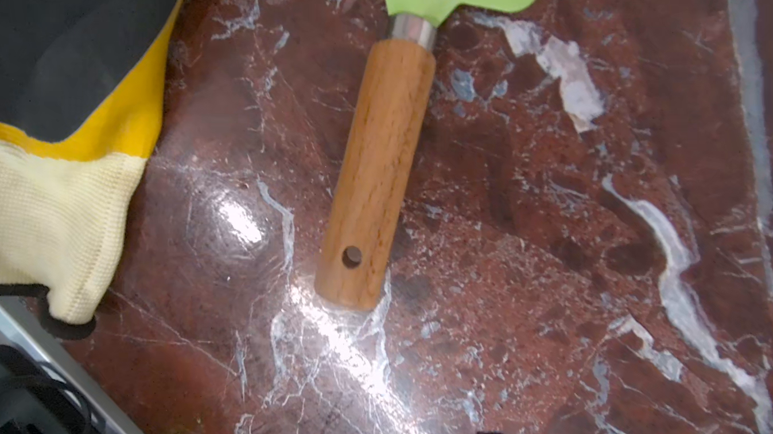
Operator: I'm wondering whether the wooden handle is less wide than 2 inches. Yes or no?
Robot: Yes
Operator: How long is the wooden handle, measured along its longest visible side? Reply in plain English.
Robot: Along its longest axis, the wooden handle measures 3.3 inches.
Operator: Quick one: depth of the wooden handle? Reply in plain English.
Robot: The range from the camera to the wooden handle is 4.7 inches.
